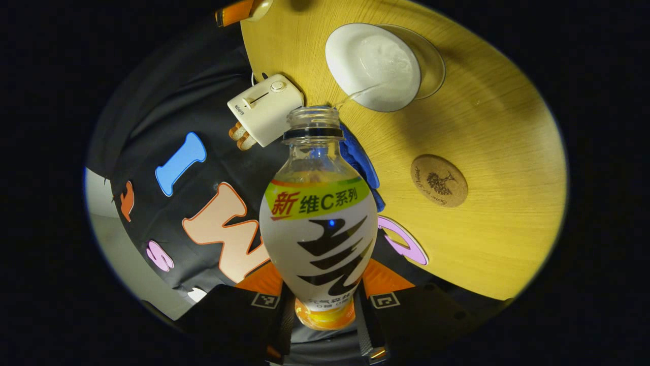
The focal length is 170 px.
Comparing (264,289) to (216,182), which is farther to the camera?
(216,182)

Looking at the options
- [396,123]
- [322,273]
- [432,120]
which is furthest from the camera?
[396,123]

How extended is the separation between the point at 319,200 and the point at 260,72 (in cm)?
69.7

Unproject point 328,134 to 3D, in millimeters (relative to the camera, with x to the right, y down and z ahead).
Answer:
(1, -31, 84)

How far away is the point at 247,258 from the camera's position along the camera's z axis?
1.781ft

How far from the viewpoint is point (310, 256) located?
0.217ft

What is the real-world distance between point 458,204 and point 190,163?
0.87 m

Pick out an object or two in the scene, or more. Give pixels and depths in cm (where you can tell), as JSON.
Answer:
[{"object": "clear glass saucer", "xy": [432, 64]}, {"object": "round cork coaster", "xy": [439, 180], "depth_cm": 21.8}, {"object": "white ceramic teacup", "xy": [373, 66]}, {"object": "light wooden table", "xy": [487, 244]}]

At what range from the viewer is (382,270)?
0.310ft

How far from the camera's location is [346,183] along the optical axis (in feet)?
0.26

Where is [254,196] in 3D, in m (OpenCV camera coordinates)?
(-0.279, 0.048, 0.582)

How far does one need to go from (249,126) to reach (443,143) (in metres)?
0.42

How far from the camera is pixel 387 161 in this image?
0.32m

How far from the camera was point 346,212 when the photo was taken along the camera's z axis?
0.07 m

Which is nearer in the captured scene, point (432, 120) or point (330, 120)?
point (330, 120)

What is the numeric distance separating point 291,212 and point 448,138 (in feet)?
0.66

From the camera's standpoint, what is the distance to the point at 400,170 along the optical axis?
30.6 centimetres

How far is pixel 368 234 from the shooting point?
7.7 centimetres
